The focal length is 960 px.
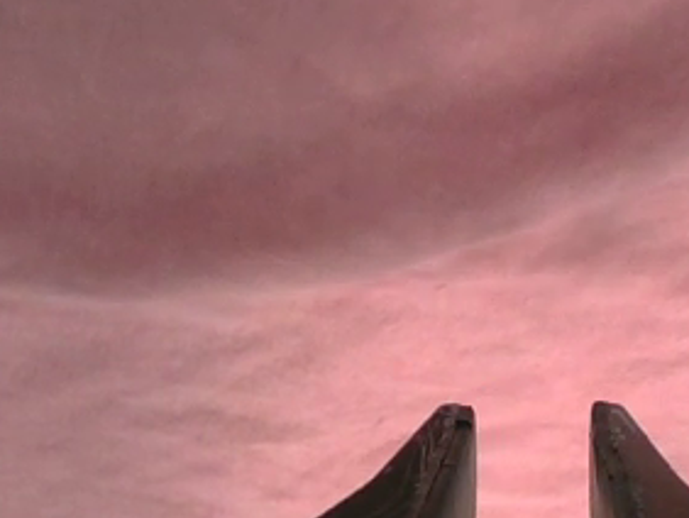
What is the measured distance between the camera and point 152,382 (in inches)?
7.35

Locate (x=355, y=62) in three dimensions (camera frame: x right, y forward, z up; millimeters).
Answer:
(2, 143, 29)

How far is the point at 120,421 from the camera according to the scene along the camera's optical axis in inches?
7.61

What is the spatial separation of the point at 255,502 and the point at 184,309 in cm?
5.8

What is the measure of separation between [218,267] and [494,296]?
49 millimetres

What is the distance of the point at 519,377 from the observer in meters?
0.188

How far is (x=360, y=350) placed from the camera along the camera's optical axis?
0.599ft

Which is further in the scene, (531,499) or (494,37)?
(531,499)

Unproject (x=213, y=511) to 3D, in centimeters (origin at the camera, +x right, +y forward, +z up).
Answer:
(-2.8, 21.4, -5.5)

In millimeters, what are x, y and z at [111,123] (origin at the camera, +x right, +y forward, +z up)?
(-33, 150, 20)

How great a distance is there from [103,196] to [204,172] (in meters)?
0.016

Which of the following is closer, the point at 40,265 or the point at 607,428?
the point at 607,428

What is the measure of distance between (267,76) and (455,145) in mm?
31

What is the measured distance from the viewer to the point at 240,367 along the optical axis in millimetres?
185

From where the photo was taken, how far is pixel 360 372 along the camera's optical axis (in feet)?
0.611

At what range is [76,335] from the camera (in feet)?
0.584

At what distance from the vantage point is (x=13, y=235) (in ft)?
0.534

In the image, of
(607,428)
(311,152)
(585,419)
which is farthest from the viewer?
(585,419)

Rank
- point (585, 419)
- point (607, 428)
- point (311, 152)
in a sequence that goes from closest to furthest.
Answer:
point (607, 428) < point (311, 152) < point (585, 419)

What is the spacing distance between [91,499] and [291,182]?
93mm

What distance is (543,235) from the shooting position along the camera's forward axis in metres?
0.165

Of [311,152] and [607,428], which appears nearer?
[607,428]
